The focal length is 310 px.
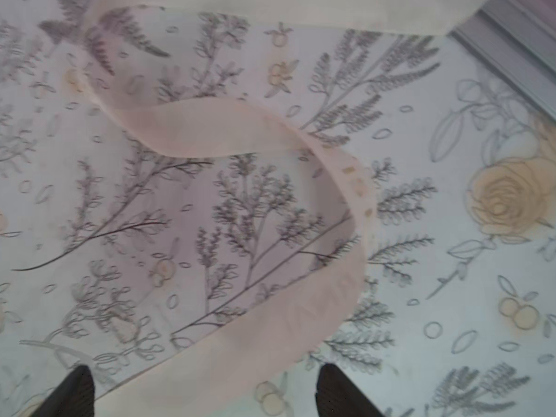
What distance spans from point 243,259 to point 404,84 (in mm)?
95

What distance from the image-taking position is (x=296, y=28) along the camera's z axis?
5.60 inches

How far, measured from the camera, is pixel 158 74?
13.8cm

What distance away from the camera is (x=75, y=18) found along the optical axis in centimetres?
13.7

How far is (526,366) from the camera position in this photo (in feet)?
0.464

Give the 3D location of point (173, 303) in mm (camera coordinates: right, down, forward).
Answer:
(-47, 40, 134)

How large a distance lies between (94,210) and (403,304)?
0.454 feet

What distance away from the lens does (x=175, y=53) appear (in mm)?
139

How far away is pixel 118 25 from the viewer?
13.8 cm

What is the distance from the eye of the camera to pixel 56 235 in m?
0.132

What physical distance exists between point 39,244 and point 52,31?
10.1 cm

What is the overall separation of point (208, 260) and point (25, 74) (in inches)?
5.04

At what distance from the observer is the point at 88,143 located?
13.4cm

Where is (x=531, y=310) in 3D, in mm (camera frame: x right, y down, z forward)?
(91, 35, 142)

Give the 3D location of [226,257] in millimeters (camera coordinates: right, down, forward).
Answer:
(-23, 20, 136)

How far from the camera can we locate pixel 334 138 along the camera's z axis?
0.463 ft

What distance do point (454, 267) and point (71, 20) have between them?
0.657 feet

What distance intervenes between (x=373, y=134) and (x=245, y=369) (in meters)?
0.107
